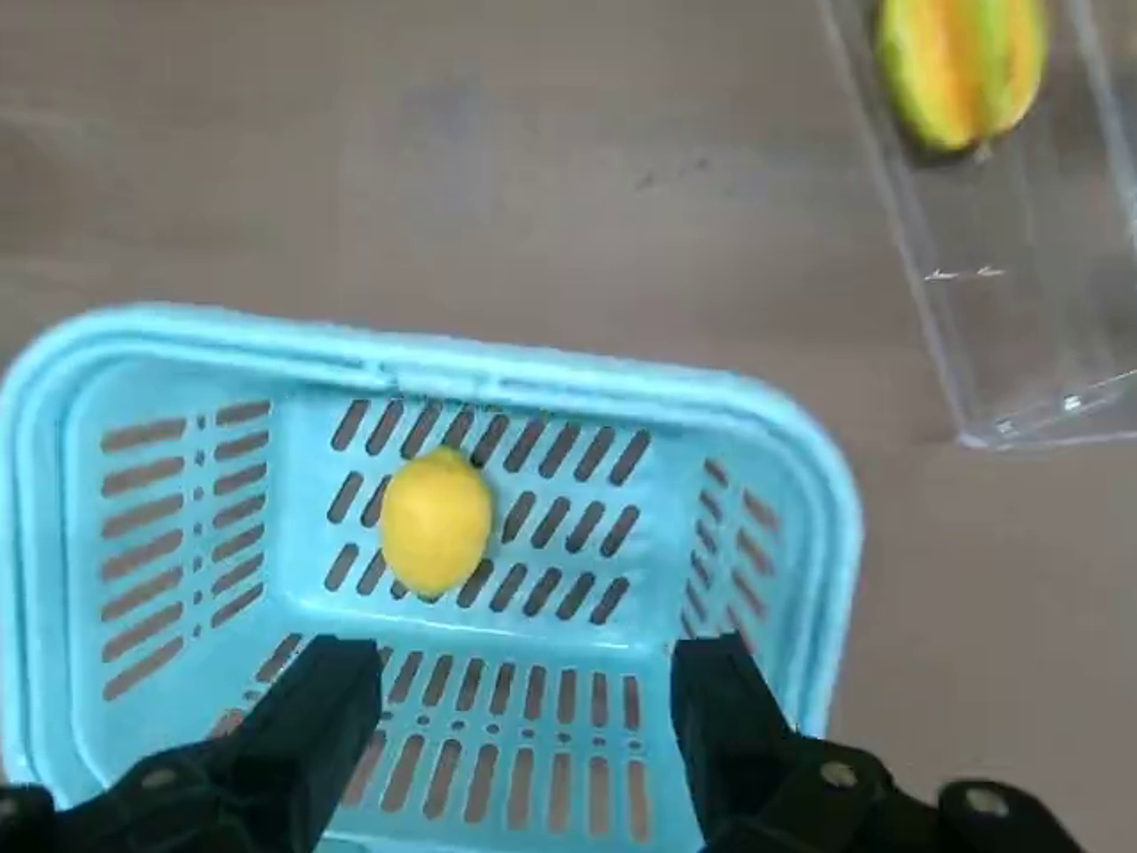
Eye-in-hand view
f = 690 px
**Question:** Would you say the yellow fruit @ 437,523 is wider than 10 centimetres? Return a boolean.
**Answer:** false

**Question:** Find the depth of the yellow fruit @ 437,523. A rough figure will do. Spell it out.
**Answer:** thirty-eight centimetres

